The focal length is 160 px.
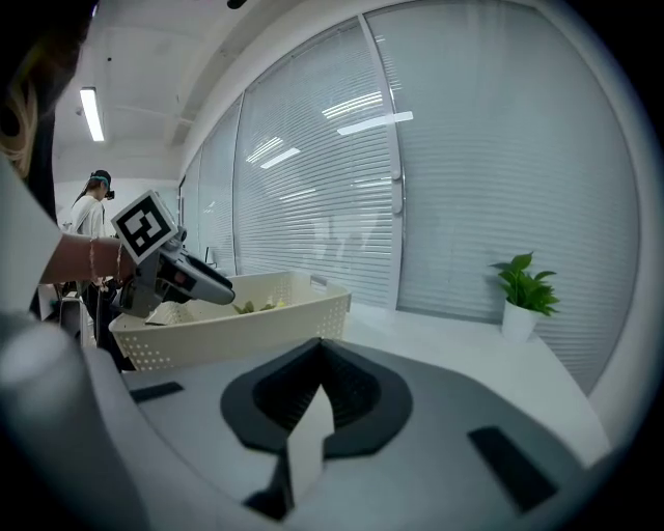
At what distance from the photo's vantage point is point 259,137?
30.17 inches

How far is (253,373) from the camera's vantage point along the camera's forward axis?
2.38 inches

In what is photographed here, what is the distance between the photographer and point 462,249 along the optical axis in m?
0.376

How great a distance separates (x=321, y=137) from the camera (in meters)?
0.556

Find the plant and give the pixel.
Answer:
(527, 290)

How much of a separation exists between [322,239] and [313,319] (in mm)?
450

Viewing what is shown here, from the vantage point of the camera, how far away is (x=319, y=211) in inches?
24.35

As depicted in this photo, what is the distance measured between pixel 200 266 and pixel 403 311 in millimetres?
560

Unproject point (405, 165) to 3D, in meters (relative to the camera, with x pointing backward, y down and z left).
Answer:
(-0.421, -0.315, -0.247)

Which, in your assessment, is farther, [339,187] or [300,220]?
[300,220]

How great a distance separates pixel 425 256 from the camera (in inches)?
17.24

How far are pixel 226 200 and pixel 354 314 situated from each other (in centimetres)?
123.2

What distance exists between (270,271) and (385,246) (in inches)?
24.94

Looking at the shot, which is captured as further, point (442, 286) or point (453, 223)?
point (442, 286)

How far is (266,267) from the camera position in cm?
86.8

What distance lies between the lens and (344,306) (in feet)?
0.824

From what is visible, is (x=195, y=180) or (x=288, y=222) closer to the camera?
(x=288, y=222)

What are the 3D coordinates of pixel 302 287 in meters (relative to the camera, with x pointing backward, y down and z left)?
(-0.407, 0.062, 0.067)
